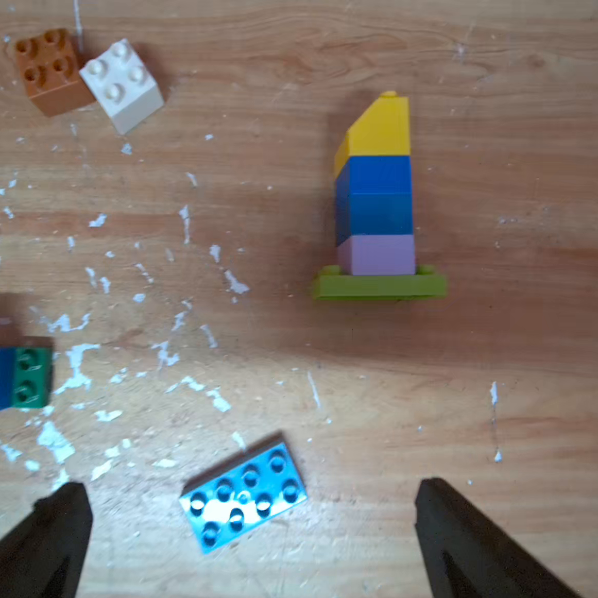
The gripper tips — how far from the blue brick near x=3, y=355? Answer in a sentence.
Distance from the claw tips to the blue brick near x=3, y=355 is estimated at 16.2 cm.
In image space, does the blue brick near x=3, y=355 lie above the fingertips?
Yes.
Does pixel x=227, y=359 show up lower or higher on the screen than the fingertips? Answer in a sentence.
Pixel x=227, y=359 is higher in the shot.
